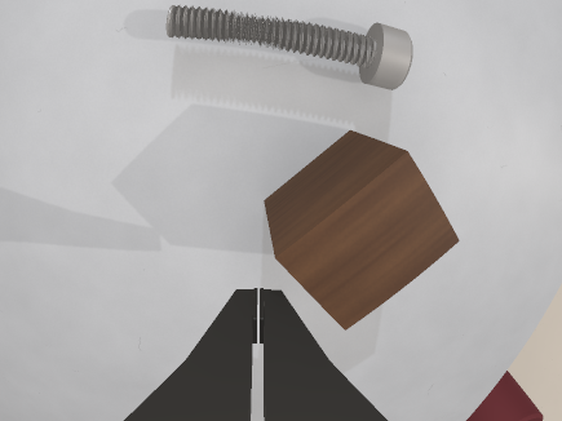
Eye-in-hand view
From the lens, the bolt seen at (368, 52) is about 0.105 m away.
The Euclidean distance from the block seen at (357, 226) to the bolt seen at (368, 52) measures 0.061 m.
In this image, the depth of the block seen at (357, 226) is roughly 0.088 m.
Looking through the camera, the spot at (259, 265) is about 0.144 m away.
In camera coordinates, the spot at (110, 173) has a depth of 0.124 m.
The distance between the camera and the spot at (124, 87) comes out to 0.114 m.
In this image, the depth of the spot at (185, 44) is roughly 0.112 m.
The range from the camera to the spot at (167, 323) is 0.149 m.
